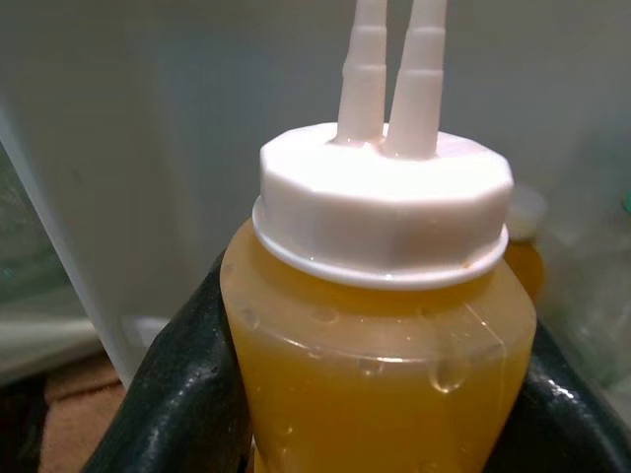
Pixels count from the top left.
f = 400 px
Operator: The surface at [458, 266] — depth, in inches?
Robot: 2.4 inches
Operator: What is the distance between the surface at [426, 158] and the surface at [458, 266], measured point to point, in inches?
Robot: 0.7 inches
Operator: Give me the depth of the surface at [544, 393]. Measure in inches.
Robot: 2.3 inches
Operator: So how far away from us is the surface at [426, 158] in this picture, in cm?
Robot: 6.0 centimeters
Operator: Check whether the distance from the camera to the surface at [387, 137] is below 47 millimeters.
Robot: nope
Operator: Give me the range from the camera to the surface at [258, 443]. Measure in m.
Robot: 0.064 meters
